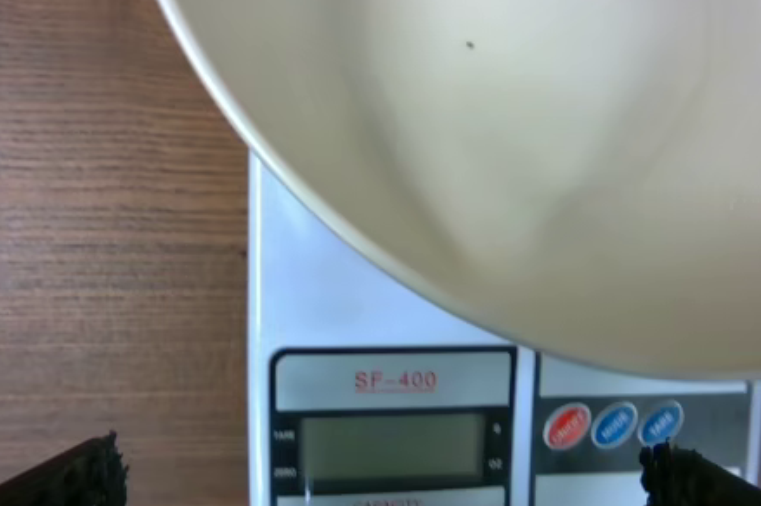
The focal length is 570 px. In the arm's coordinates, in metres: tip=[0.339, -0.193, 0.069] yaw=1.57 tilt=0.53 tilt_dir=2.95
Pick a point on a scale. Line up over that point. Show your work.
Scale: pixel (444, 442)
Spot straight below the gripper: (371, 415)
Gap right in the image ≈ 0.020 m
Gap up in the image ≈ -0.008 m
Image right, in the arm's axes = (cos(yaw), sin(yaw)) = (cos(1.57), sin(1.57)) = (0.001, 1.000)
Image up, in the arm's axes = (-sin(yaw), cos(yaw)) = (-1.000, 0.001)
Move = gap right · image right + gap up · image up = 0.020 · (0.001, 1.000) + (-0.008) · (-1.000, 0.001) = (0.008, 0.020) m
Goal = tip + move = (0.339, -0.193) + (0.008, 0.020) = (0.347, -0.173) m
Length of the move = √(0.008² + 0.020²) = 0.022 m
Already lined up (within 0.02 m)? 0.022 ≥ 0.02, so no
